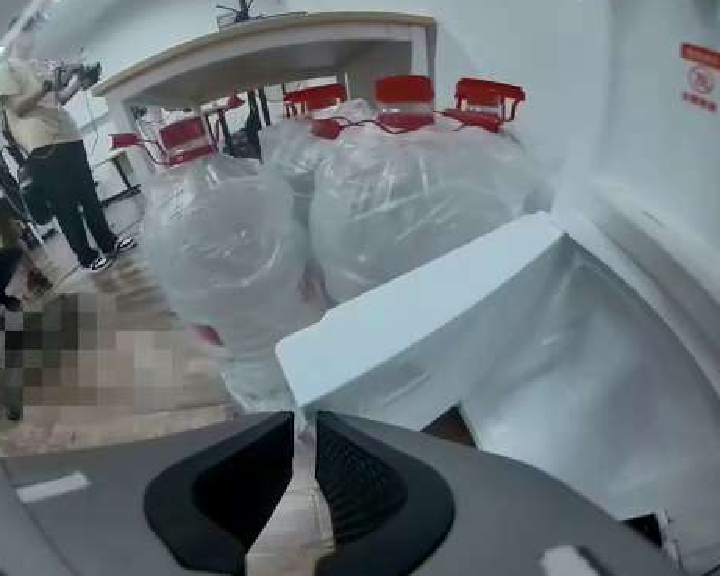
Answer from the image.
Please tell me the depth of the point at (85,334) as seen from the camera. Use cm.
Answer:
Close to 54.9 cm.
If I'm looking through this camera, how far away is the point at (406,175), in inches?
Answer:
About 8.9 in.
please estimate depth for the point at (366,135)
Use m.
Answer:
Around 0.224 m.
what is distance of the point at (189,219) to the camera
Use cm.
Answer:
Looks like 22.6 cm.
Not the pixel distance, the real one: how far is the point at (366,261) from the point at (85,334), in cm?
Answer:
approx 115.7 cm
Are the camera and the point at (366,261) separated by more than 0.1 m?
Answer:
Yes.
